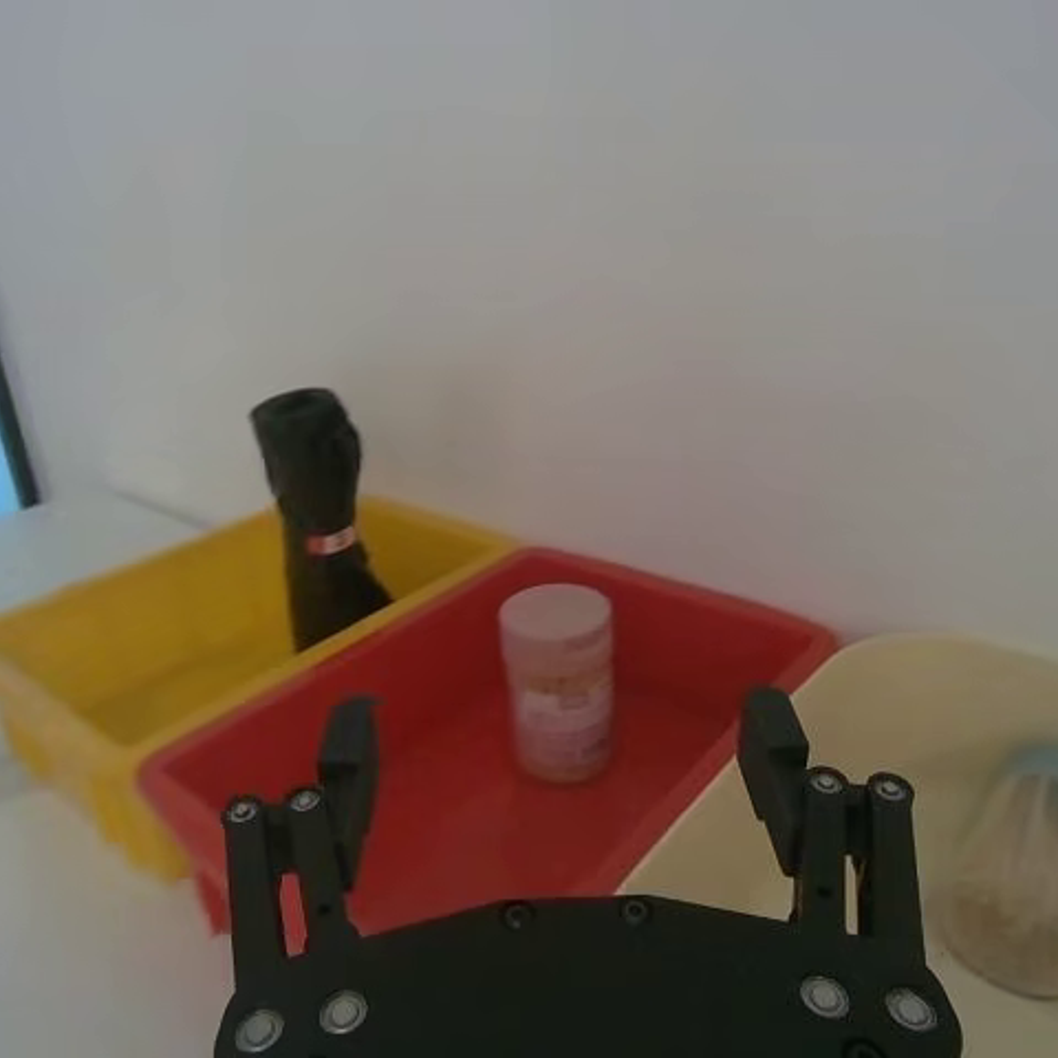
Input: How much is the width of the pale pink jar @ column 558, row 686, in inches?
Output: approximately 1.8 in
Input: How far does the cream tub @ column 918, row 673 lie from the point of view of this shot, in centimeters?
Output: approximately 35.7 cm
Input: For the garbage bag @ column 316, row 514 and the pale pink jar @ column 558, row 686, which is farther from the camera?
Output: the garbage bag
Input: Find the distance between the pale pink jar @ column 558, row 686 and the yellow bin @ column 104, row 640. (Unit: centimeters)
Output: approximately 26.9 cm
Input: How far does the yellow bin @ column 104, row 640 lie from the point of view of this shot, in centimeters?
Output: approximately 47.7 cm
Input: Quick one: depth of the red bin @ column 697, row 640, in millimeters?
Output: approximately 415 mm
